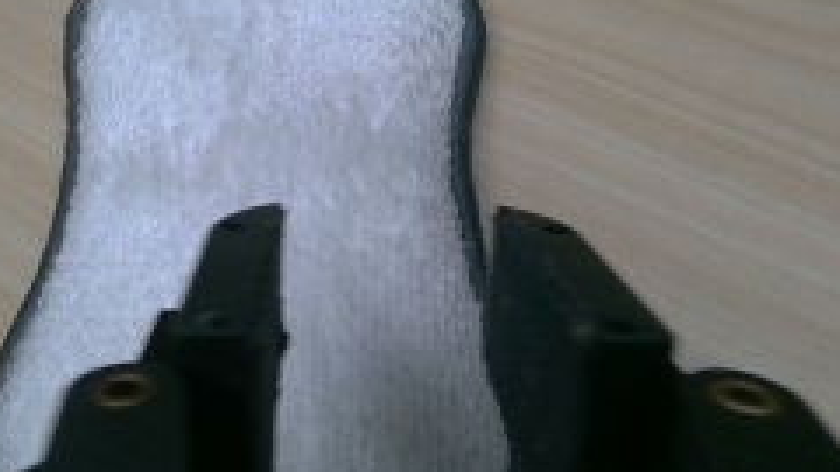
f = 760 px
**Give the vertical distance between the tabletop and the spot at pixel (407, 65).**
Roughly 0 mm.

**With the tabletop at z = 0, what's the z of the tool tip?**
Roughly 42 mm.

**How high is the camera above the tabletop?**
Roughly 143 mm.

